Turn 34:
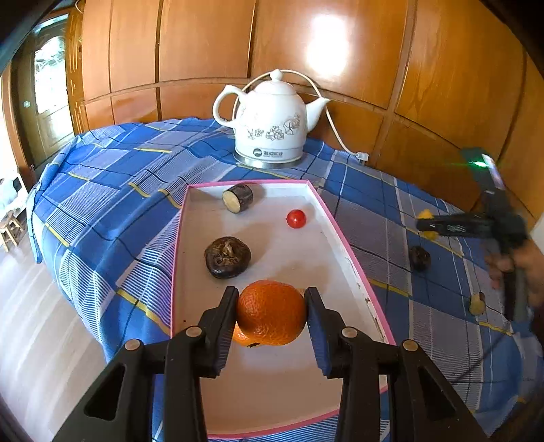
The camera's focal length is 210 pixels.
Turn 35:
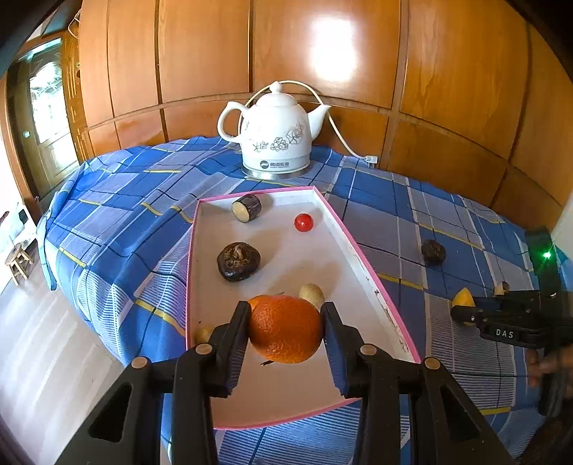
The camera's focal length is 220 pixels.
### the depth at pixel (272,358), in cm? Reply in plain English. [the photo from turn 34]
The distance between the lens and pixel (272,358) is 16.3 cm.

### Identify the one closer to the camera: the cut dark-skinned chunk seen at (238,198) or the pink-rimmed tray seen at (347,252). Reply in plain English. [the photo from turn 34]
Between the pink-rimmed tray seen at (347,252) and the cut dark-skinned chunk seen at (238,198), the nearer to the camera turns out to be the pink-rimmed tray.

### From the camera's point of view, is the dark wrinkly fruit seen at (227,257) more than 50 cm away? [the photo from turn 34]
No.

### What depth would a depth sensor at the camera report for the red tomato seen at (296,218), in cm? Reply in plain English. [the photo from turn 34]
The red tomato seen at (296,218) appears at a camera distance of 26.7 cm.

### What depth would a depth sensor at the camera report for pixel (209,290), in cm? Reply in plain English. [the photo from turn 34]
Pixel (209,290) has a depth from the camera of 20.3 cm.

